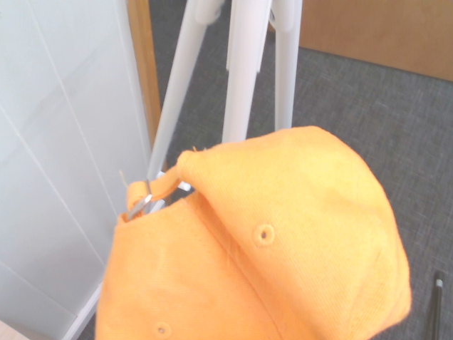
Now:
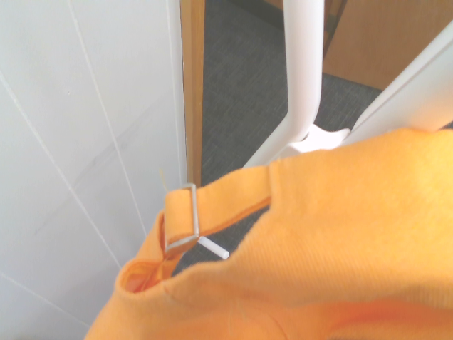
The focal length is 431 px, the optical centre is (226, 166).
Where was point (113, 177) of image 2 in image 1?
[66, 129]
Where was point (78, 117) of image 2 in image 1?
[16, 48]
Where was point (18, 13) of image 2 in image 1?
out of view
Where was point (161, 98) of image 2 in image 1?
[108, 41]
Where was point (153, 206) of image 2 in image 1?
[116, 171]
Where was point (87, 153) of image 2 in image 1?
[32, 95]
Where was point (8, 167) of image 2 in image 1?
out of view
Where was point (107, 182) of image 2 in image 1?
[60, 134]
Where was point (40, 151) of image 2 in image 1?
out of view
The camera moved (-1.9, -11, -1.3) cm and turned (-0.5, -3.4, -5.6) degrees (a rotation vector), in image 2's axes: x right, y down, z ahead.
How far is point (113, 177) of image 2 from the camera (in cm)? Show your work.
Same point in image 1: (66, 129)
Lens distortion: small
With the camera's turn undone = (66, 129) rotated by (0.5, 3.4, 5.6) degrees = (99, 112)
Parallax in y = 112 - 177 = -65 px
Pixels from centre = 112 - 166 = -54 px
Depth = (focal length * move down - pixels from centre * move ahead) / parallax = (431 * (-11) - (-54) * (-1.3)) / (-65) = (-4741 - 70.2) / (-65) = -4811.2 / (-65) = 74.0 cm
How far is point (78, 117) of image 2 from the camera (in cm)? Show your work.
Same point in image 1: (16, 48)
Lens distortion: small
With the camera's turn undone = (16, 48) rotated by (0.5, 3.4, 5.6) degrees = (59, 29)
Parallax in y = 29 - 117 = -88 px
Pixels from centre = 29 - 166 = -137 px
Depth = (focal length * move down - pixels from centre * move ahead) / parallax = (431 * (-11) - (-137) * (-1.3)) / (-88) = (-4741 - 178.1) / (-88) = -4919.1 / (-88) = 55.9 cm
